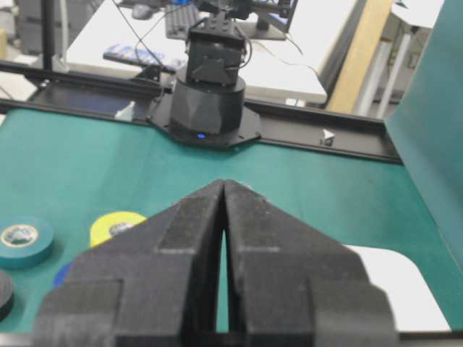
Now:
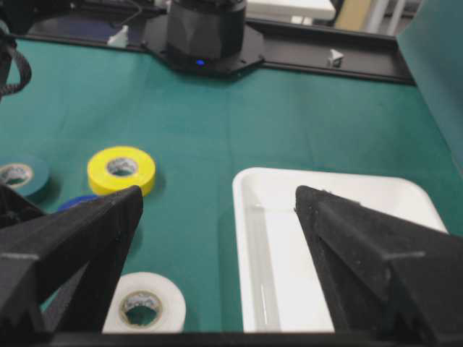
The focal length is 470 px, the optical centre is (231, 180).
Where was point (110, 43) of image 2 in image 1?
[117, 116]
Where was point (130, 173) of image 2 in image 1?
hidden
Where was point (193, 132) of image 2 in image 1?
hidden
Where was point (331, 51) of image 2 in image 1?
[323, 131]
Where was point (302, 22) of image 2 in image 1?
[296, 104]
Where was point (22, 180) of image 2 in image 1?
[27, 241]
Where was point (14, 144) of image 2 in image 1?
[20, 207]
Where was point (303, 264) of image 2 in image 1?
hidden
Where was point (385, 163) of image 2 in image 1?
[376, 236]
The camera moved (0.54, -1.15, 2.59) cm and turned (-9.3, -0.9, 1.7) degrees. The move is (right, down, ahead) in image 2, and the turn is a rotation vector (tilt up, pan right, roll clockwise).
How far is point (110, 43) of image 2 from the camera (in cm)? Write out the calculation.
In image 1: (117, 116)
Lens distortion: small
With the camera's turn undone = (117, 116) rotated by (9.3, 0.9, -1.7) degrees = (118, 40)
Shift in x = 118 − 110 = 8 px, too small to triangulate
Depth ≈ 75.4 cm
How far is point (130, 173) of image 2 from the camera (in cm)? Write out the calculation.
In image 1: hidden, so can't triangulate
Depth ≈ 53.3 cm
